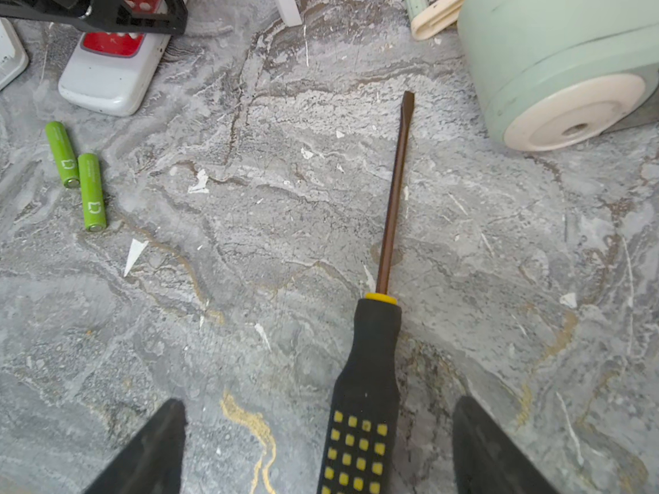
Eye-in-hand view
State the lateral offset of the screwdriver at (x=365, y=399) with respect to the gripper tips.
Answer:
0.019 m to the right.
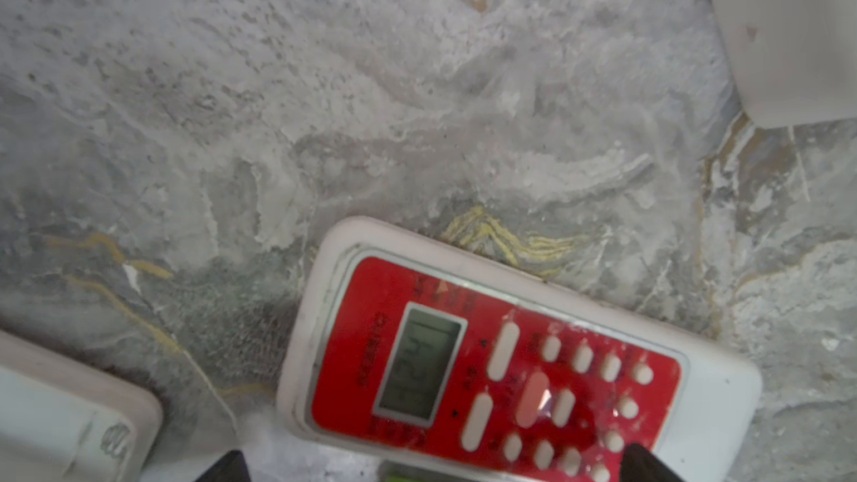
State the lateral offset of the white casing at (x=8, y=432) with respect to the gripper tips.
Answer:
0.105 m to the left.
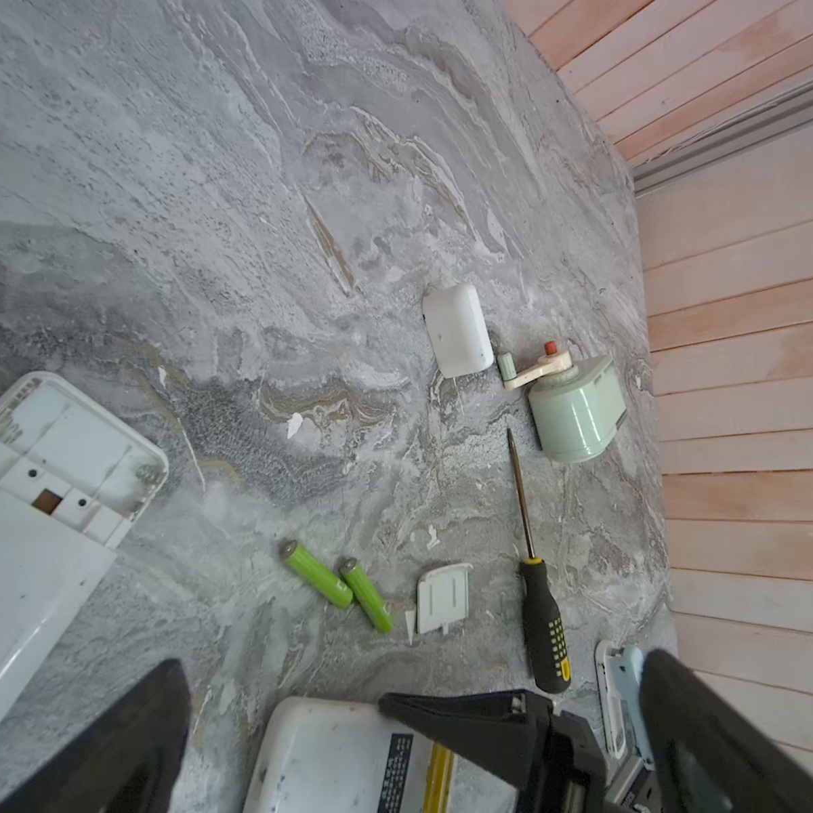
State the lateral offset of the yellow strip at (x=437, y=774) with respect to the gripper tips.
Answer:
0.016 m to the right.
